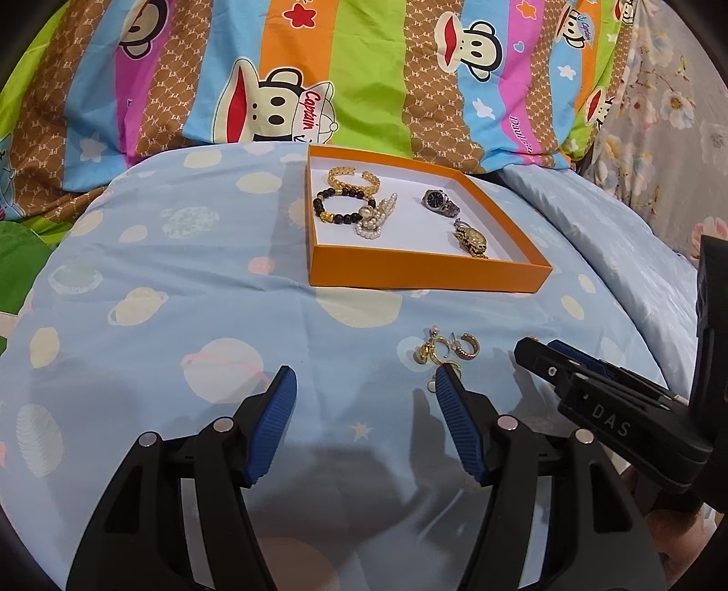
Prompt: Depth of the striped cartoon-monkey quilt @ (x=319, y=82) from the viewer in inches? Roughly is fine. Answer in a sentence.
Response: From the viewpoint of this photo, the striped cartoon-monkey quilt @ (x=319, y=82) is 15 in away.

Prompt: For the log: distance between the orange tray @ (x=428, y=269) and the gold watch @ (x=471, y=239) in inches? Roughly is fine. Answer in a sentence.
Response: The segment joining the orange tray @ (x=428, y=269) and the gold watch @ (x=471, y=239) has a length of 4 in.

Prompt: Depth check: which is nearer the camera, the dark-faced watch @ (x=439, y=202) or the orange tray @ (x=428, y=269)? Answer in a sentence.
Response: Comparing the dark-faced watch @ (x=439, y=202) and the orange tray @ (x=428, y=269), the smaller distance from the camera belongs to the orange tray.

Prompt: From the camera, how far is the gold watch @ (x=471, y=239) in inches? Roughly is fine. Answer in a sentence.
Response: Measured from the camera, the gold watch @ (x=471, y=239) is 10 in away.

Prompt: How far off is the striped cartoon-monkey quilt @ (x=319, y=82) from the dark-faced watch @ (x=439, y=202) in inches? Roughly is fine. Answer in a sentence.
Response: The vector from the dark-faced watch @ (x=439, y=202) to the striped cartoon-monkey quilt @ (x=319, y=82) has a length of 13 in.

